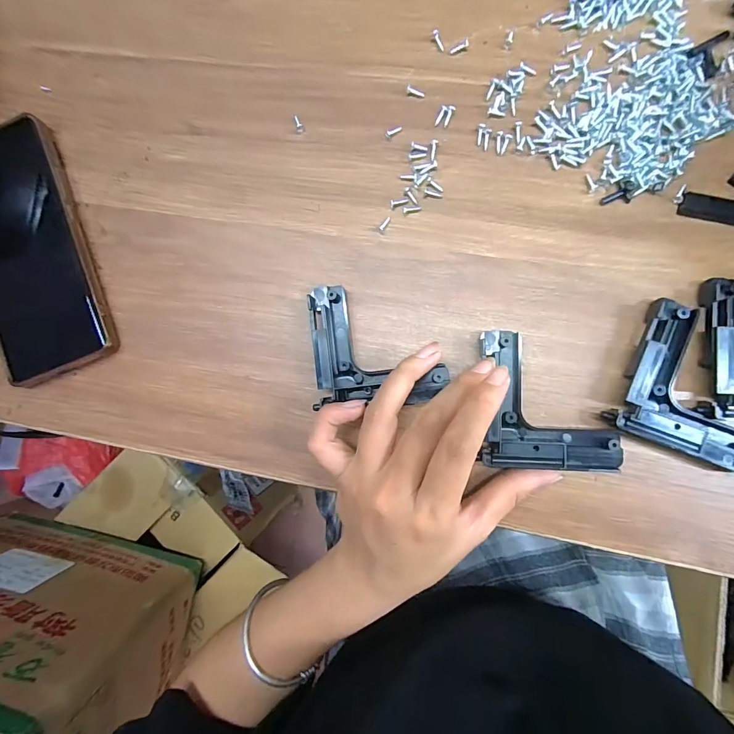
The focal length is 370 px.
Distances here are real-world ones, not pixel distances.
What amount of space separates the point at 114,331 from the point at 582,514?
30.3 cm

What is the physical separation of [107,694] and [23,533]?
336 mm

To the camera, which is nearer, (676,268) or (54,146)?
(676,268)

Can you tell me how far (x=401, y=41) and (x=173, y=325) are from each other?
0.745 ft

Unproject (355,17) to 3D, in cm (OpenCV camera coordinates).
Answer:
(-0.7, -21.7, 23.1)

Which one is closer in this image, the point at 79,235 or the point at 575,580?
the point at 79,235

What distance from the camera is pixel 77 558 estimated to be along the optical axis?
571 mm

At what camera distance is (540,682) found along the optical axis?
7.77 inches

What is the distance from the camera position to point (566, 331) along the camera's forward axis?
21.3cm

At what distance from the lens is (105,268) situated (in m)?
0.24

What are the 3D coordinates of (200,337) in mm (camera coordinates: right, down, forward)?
(-106, -19, 237)

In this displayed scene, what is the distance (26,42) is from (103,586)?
604 mm

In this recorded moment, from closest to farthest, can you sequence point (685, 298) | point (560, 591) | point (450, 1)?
point (685, 298)
point (450, 1)
point (560, 591)

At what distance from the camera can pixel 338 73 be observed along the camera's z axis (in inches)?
9.10

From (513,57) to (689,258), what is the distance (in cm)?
15.3

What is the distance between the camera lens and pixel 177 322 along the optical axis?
0.781 feet

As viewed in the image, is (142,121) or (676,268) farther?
(142,121)

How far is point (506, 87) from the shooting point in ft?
0.71

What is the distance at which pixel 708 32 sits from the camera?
0.20 meters

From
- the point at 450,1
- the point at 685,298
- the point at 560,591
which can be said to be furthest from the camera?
the point at 560,591

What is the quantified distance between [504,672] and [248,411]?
20.6 centimetres

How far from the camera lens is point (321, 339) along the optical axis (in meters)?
0.21

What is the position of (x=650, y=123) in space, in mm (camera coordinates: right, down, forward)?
(157, -135, 206)
